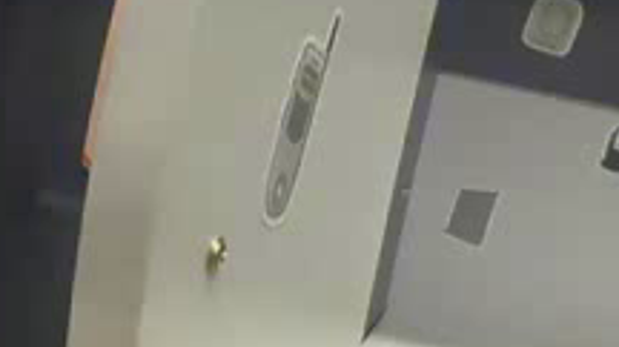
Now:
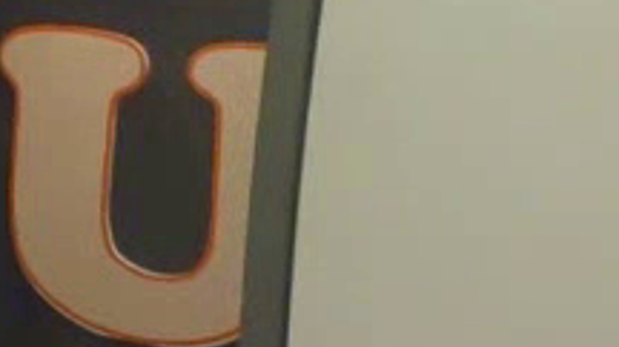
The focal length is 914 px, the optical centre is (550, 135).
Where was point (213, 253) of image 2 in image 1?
hidden
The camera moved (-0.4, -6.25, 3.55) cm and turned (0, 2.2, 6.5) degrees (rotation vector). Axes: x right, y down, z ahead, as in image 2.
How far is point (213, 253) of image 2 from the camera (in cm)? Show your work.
Match in image 1: hidden, so can't triangulate
Depth ≈ 75.0 cm
